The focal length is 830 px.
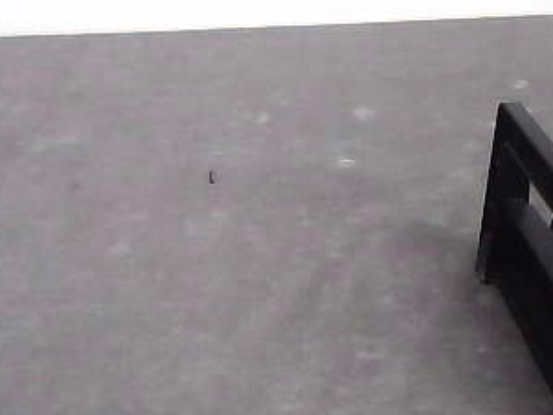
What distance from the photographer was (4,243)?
0.41 meters

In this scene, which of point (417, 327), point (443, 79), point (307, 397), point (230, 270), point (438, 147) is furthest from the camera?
point (443, 79)

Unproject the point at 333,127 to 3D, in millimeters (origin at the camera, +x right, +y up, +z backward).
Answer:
(35, 50, -529)

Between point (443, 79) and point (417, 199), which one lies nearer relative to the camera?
point (417, 199)

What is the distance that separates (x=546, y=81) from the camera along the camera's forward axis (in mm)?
583

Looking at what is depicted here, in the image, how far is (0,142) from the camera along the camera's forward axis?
52.6 cm

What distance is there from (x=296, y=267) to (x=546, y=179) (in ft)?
0.42

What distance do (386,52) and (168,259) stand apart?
325mm

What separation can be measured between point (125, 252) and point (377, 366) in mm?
145

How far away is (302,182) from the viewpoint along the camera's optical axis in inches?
18.24

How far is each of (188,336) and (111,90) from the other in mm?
306

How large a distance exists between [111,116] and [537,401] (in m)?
0.35

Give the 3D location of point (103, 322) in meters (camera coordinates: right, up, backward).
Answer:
(-0.074, -0.049, -0.351)

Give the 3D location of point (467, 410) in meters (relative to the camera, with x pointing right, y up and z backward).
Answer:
(0.069, -0.073, -0.297)

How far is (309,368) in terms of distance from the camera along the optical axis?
32.0 cm

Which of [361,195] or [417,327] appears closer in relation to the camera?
[417,327]

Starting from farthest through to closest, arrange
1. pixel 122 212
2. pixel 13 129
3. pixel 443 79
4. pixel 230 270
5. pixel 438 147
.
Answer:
pixel 443 79
pixel 13 129
pixel 438 147
pixel 122 212
pixel 230 270

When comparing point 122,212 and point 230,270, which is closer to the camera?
point 230,270

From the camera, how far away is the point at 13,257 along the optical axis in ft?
1.31

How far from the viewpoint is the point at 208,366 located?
32.3 cm

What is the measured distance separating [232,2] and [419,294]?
0.42 m

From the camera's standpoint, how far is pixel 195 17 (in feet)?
2.35

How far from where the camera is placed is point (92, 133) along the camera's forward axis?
533 mm
